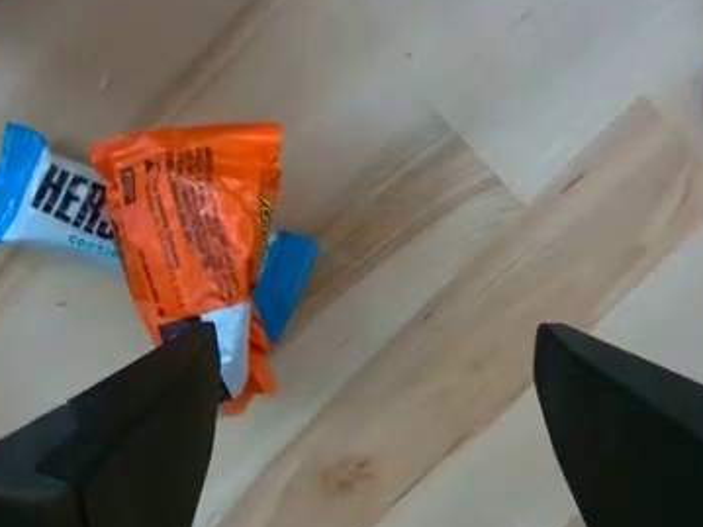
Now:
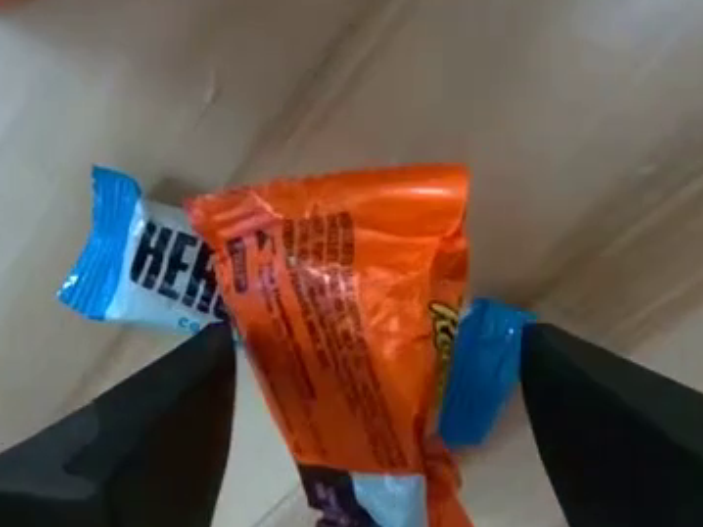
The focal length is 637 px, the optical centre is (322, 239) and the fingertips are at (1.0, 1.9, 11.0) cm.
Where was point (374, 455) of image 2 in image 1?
[219, 296]
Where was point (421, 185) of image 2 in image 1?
[255, 132]
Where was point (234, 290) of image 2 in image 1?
[123, 203]
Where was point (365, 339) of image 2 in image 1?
[218, 217]
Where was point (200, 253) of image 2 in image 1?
[90, 189]
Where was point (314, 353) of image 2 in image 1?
[182, 234]
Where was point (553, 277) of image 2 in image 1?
[327, 221]
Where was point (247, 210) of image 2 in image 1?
[140, 147]
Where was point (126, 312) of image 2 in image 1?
[22, 233]
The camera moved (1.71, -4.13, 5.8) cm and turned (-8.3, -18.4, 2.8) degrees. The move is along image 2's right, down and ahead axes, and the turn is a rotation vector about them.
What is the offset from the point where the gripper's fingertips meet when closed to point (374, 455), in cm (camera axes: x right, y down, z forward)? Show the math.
Same point in image 1: (219, 296)
Lens distortion: small
Without the rotation = (219, 296) rotated by (8.3, 18.4, -2.8) degrees = (426, 203)
Parallax in y = 203 − 455 = -252 px
Pixels from centre = 203 − 239 = -36 px
Depth = (focal length × move down − pixels from centre × move ahead) ÷ parallax = (637 × (-4.13) − (-36) × 5.8) ÷ (-252) = (-2630.81 − (-208.8)) ÷ (-252) = -2422.01 ÷ (-252) = 9.6 cm
Right of the camera = (x − centre x) × depth ÷ focal length = (374 − 322) × 9.6 ÷ 637 = 0.8 cm
Down from the camera = (y − centre y) × depth ÷ focal length = (455 − 239) × 9.6 ÷ 637 = 3.3 cm
From the fingertips = (right, down, depth) − fingertips = (0.8, 3.3, 9.6) − (1.0, 1.9, 11.0) = (-0.2, 1.4, -1.4) cm
Between the fingers? yes
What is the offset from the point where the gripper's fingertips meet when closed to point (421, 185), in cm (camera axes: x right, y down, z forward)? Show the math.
Same point in image 1: (255, 132)
Lens distortion: small
Without the rotation = (255, 132) rotated by (8.3, 18.4, -2.8) degrees = (456, 29)
Parallax in y = 29 − 185 = -156 px
Pixels from centre = 29 − 239 = -210 px
Depth = (focal length × move down − pixels from centre × move ahead) ÷ parallax = (637 × (-4.13) − (-210) × 5.8) ÷ (-156) = (-2630.81 − (-1218)) ÷ (-156) = -1412.81 ÷ (-156) = 9.1 cm
Right of the camera = (x − centre x) × depth ÷ focal length = (421 − 322) × 9.1 ÷ 637 = 1.4 cm
Down from the camera = (y − centre y) × depth ÷ focal length = (185 − 239) × 9.1 ÷ 637 = -0.8 cm
From the fingertips = (right, down, depth) − fingertips = (1.4, -0.8, 9.1) − (1.0, 1.9, 11.0) = (0.4, -2.7, -1.9) cm
Between the fingers? no
